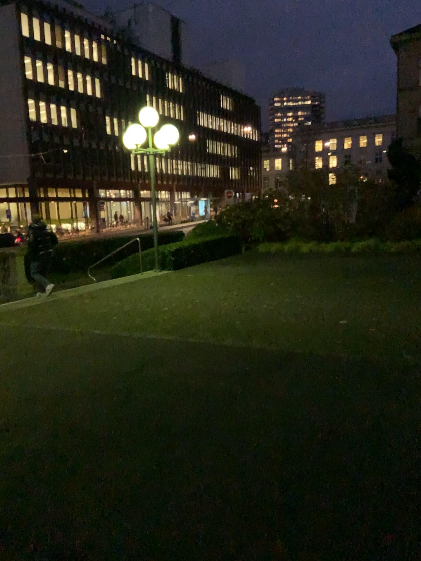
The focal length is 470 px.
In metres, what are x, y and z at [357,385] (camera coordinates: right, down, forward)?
(1.27, 0.95, 4.01)

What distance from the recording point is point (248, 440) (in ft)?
10.5

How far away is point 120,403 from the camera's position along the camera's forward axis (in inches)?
154

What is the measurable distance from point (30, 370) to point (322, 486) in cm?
335

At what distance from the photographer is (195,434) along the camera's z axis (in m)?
3.31

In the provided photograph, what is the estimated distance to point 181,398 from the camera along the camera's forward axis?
3936 mm

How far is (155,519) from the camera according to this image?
2.43 m

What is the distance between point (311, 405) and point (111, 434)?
1.54 meters

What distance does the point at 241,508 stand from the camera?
8.15 ft

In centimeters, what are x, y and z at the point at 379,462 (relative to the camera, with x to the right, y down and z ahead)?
(104, 115, 286)

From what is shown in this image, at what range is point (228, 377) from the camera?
4.40 meters

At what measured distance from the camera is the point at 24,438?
3391 mm

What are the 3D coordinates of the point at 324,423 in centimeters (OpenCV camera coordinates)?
(83, 108, 339)

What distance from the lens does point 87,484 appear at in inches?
109
